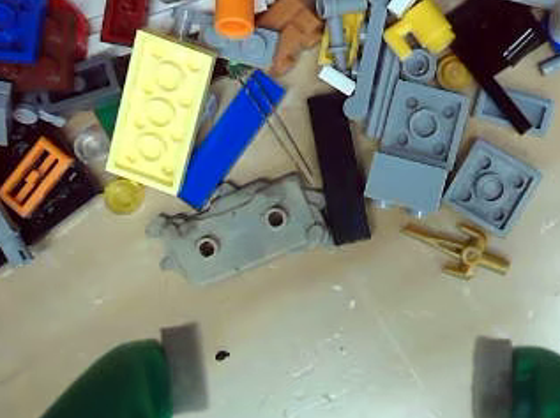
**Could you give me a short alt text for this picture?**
A gripper with green fingers hovers near a pile of mixed toy building bricks on a pale surface.

**how far away is point (477,131) from the camera in this shot**
roughly 18.6 cm

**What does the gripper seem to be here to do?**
Pick up or sort toy bricks

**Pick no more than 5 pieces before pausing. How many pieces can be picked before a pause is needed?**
5 pieces

**depth from camera for the black long tile at (338,164)**
roughly 18.0 cm

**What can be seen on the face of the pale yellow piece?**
Round, ring-like shapes down the middle

**Estimate the true distance between point (251,334) and the grey square plate at (491,182).**
roughly 8.9 cm

**From where this photo was taken, how far away is the grey square plate at (491,182)?**
roughly 17.5 cm

